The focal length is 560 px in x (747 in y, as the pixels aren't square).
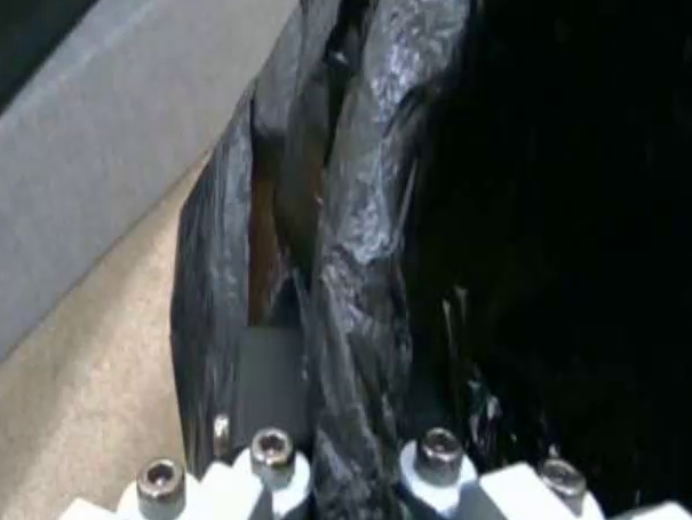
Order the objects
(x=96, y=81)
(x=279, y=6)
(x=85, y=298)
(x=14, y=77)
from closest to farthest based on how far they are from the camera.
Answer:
(x=14, y=77), (x=96, y=81), (x=85, y=298), (x=279, y=6)

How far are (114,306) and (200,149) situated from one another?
0.581ft

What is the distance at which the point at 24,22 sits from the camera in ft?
1.387

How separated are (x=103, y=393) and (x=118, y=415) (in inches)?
1.04

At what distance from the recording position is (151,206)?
0.614m

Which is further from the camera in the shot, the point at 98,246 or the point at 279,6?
the point at 279,6

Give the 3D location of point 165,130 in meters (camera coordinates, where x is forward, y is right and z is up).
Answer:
(0.591, -0.195, 0.105)

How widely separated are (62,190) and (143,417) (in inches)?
7.05

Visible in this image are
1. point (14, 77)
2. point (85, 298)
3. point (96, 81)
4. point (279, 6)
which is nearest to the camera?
point (14, 77)

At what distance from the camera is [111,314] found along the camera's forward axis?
546 millimetres

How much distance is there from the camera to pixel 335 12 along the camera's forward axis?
0.121 metres

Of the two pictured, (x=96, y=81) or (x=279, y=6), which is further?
(x=279, y=6)

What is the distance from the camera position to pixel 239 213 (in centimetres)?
13.8

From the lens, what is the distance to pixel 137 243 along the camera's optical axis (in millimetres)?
594

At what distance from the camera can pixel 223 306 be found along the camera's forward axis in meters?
0.133

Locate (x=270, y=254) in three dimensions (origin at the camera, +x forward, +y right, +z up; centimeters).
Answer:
(13.2, -1.8, 0.1)

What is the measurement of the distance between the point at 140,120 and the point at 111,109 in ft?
0.125

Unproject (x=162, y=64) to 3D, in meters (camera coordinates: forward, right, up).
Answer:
(0.557, -0.185, 0.148)

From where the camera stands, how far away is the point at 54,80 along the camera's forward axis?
45.8 centimetres

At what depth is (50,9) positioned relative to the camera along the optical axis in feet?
1.468

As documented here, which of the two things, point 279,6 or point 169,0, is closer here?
point 169,0

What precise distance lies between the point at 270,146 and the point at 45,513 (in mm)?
427

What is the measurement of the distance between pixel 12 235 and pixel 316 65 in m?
0.453
